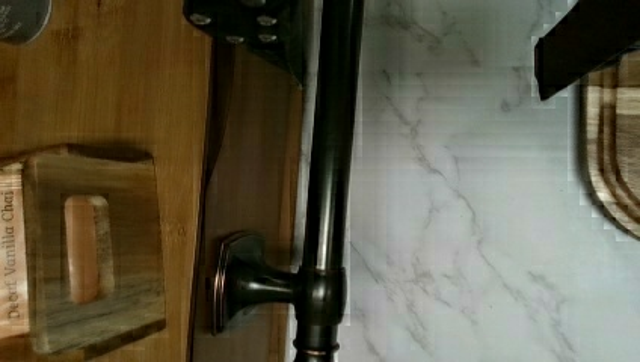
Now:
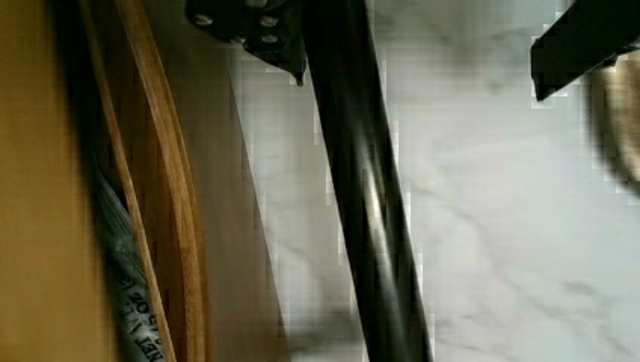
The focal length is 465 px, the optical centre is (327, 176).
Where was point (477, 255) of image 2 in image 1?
[464, 230]
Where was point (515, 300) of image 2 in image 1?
[486, 274]
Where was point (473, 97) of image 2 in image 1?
[488, 109]
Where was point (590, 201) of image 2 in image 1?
[566, 210]
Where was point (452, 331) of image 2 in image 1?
[431, 282]
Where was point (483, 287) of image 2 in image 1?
[463, 256]
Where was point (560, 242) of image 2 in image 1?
[534, 237]
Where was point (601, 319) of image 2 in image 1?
[556, 310]
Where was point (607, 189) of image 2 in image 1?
[583, 204]
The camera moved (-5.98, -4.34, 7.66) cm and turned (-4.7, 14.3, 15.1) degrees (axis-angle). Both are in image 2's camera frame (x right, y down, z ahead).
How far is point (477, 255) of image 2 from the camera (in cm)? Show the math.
Same point in image 1: (464, 230)
Lens distortion: small
Without the rotation = (464, 230) rotated by (4.7, -14.3, -15.1) degrees = (349, 169)
Parallax in x = 349 − 477 = -128 px
Pixels from centre = 349 − 327 = 22 px
Depth = (focal length × move right − pixels from centre × move ahead) ÷ parallax = (465 × (-5.98) − 22 × 7.66) ÷ (-128) = (-2780.7 − 168.52) ÷ (-128) = -2949.22 ÷ (-128) = 23.0 cm
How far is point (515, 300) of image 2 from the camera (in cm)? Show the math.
Same point in image 1: (486, 274)
Lens distortion: small
Without the rotation = (486, 274) rotated by (4.7, -14.3, -15.1) degrees = (378, 204)
Parallax in x = 378 − 515 = -137 px
Pixels from centre = 378 − 327 = 51 px
Depth = (focal length × move right − pixels from centre × move ahead) ÷ parallax = (465 × (-5.98) − 51 × 7.66) ÷ (-137) = (-2780.7 − 390.66) ÷ (-137) = -3171.36 ÷ (-137) = 23.1 cm
